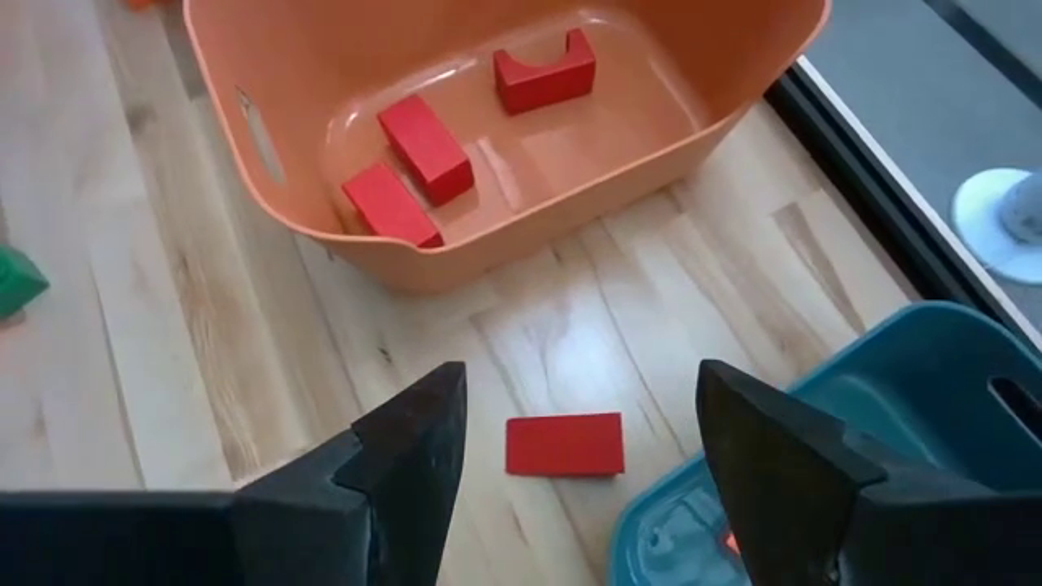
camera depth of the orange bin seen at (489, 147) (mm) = 346
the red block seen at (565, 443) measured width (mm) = 32
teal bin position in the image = (893, 378)
